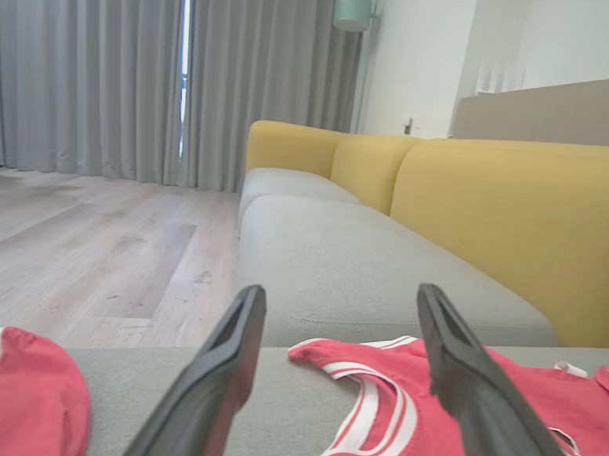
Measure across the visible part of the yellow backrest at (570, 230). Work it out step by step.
Physical size: about 40.1 cm
Opposite edges: (556, 330), (582, 146)
Size in the image = sqrt((582 - 556)^2 + (330 - 146)^2) = 186 px
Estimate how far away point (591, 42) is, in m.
1.402
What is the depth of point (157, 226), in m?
2.088
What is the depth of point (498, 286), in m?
0.831
